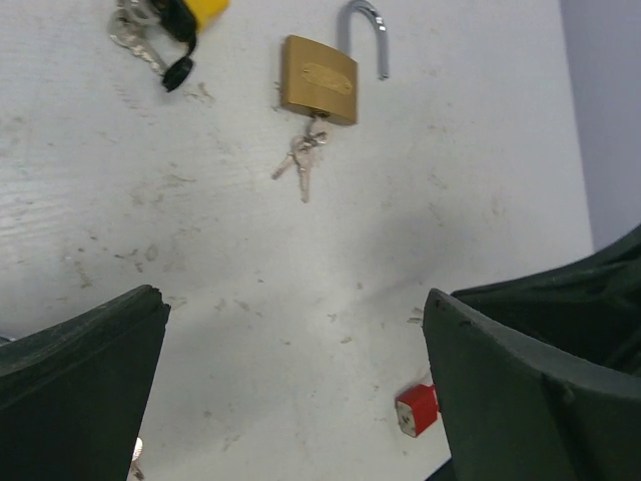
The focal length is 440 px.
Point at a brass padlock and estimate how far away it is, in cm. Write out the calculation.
Pixel: (321, 70)
Edges: (311, 115), (330, 48)
Span in pixels = √((330 − 311)² + (115 − 48)²) = 70 px
True span ≈ 5.3 cm
Depth = focal length × true span ÷ span in pixels = 440 × 5.3 ÷ 70 = 33.3 cm
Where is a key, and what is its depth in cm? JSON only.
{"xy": [125, 32], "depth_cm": 24.8}
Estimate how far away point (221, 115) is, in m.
0.28
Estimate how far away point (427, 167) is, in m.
0.41
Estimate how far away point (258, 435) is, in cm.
29.3
